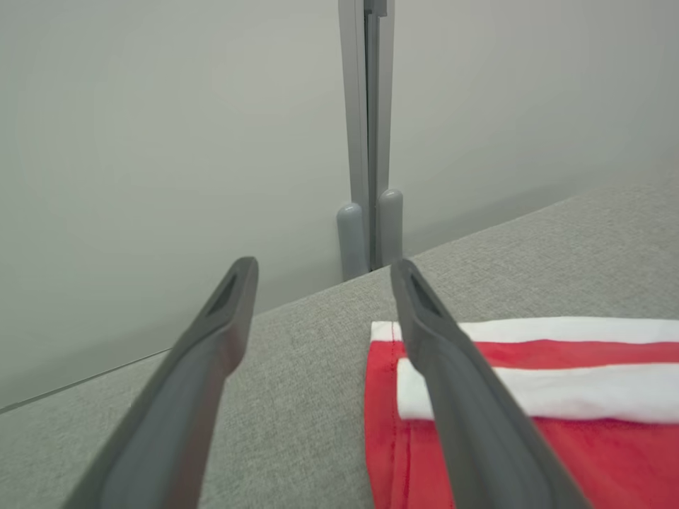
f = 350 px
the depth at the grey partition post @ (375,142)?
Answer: 447 millimeters
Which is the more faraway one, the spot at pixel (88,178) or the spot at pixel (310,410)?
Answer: the spot at pixel (88,178)
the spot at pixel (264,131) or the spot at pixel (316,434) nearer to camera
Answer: the spot at pixel (316,434)
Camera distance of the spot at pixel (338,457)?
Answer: 155 millimeters
